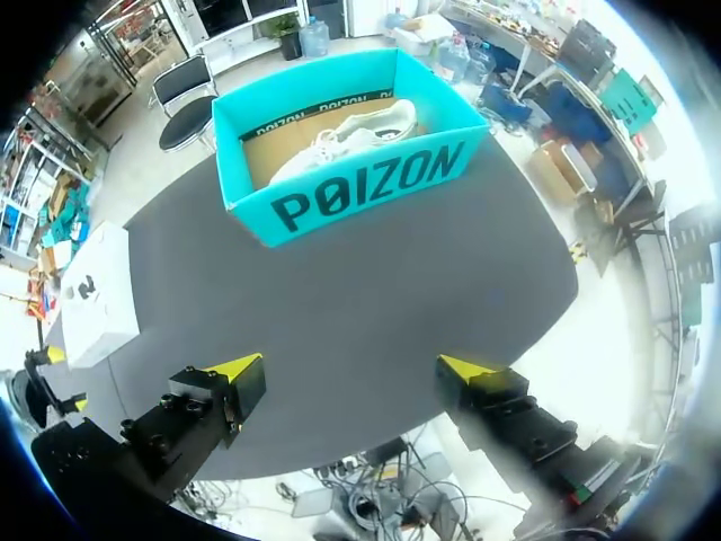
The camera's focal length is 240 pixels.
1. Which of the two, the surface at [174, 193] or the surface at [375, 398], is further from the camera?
the surface at [174, 193]
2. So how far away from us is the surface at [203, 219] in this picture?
roughly 423 mm
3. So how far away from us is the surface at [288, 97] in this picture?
roughly 384 mm
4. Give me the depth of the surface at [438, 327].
roughly 372 mm
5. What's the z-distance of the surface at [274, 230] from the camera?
roughly 349 mm
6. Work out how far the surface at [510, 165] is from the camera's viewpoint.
roughly 437 mm
